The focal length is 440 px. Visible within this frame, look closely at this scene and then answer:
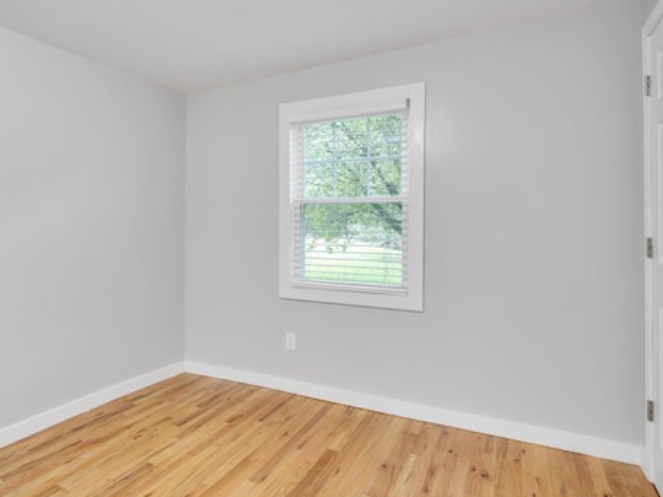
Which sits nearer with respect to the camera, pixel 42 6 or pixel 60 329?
pixel 42 6

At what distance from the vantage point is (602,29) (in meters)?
2.45

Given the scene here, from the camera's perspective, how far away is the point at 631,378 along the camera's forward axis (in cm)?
247

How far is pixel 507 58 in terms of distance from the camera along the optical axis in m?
2.65

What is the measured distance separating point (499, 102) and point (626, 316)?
136 centimetres

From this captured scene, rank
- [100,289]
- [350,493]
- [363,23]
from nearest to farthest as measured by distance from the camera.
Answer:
1. [350,493]
2. [363,23]
3. [100,289]

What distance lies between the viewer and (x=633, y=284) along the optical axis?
8.02 feet

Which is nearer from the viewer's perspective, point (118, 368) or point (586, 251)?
point (586, 251)

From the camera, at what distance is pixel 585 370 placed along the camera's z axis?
256cm

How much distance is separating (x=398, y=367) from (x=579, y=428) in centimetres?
102

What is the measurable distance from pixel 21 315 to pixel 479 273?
2773 mm

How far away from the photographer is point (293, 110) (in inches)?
127

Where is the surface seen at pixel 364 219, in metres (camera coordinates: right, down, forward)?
(0.22, -0.21, 3.13)

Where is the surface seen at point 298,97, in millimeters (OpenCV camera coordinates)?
(-261, -1137, 3235)

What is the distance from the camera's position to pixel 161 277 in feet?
11.4

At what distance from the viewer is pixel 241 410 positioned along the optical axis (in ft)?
9.73

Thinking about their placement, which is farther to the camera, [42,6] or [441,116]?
[441,116]

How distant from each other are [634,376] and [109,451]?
112 inches

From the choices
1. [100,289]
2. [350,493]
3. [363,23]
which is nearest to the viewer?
[350,493]

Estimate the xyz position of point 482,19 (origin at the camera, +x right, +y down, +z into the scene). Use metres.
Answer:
(0.84, -1.29, 2.52)

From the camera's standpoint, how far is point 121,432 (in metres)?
2.58

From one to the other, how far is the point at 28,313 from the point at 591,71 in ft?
11.5

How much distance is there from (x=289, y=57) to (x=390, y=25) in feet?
2.49
